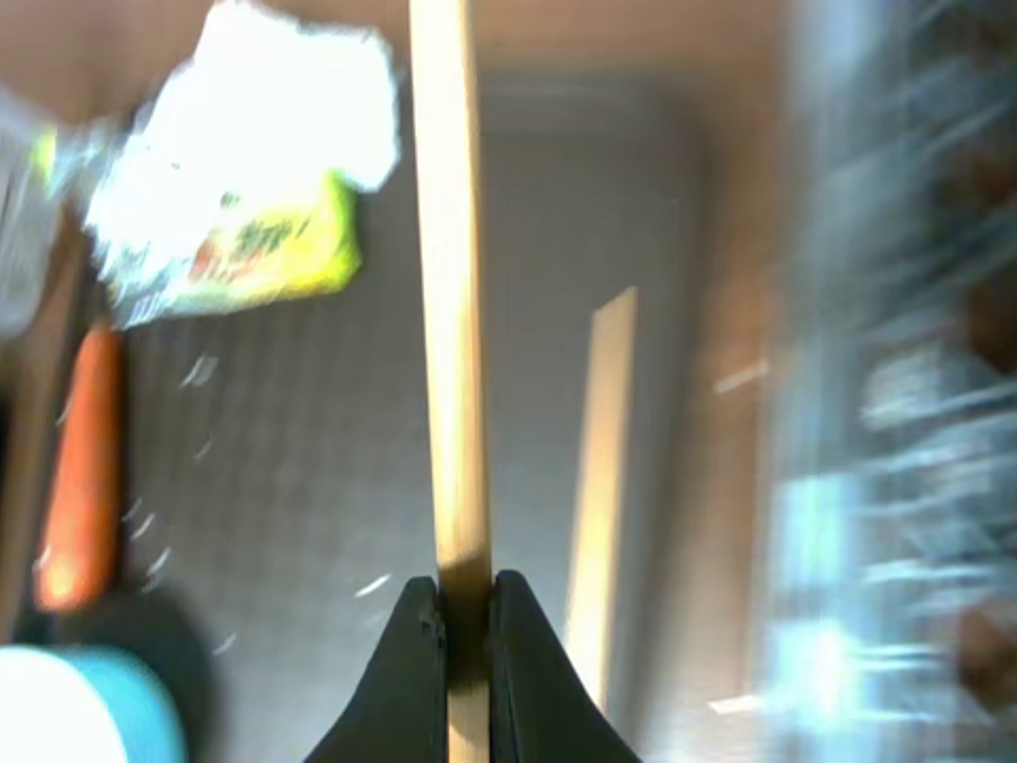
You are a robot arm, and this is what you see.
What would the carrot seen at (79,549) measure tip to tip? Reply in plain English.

I'd put the carrot seen at (79,549) at 12.9 cm.

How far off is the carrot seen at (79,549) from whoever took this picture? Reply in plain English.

I'd say 31.2 cm.

